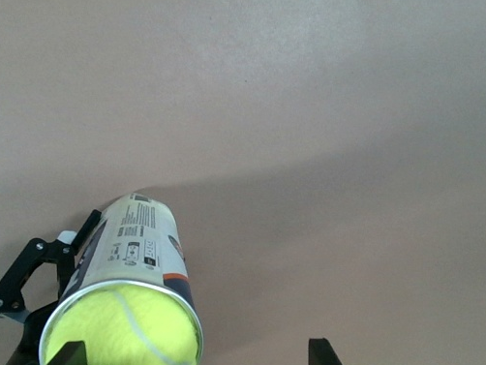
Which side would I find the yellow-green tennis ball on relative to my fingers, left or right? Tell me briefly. Relative to the gripper, the yellow-green tennis ball is on the left.
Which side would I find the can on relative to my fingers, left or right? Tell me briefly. Relative to the gripper, the can is on the left.
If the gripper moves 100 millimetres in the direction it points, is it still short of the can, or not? no
